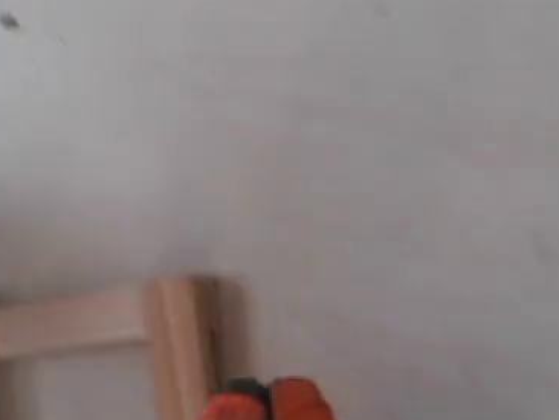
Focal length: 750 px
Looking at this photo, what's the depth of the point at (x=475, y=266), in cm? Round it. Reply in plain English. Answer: The point at (x=475, y=266) appears at a camera distance of 21 cm.
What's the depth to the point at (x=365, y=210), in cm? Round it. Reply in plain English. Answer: The z-distance from the camera to the point at (x=365, y=210) is 22 cm.
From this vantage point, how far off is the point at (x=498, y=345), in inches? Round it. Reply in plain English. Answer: The estimated depth of the point at (x=498, y=345) from the camera is 8 in.
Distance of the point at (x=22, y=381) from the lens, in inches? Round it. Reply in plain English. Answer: Measured from the camera, the point at (x=22, y=381) is 10 in away.
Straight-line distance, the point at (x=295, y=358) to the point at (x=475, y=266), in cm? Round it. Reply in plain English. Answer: The distance separating the point at (x=295, y=358) and the point at (x=475, y=266) is roughly 6 cm.
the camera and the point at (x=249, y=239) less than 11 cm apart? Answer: nope
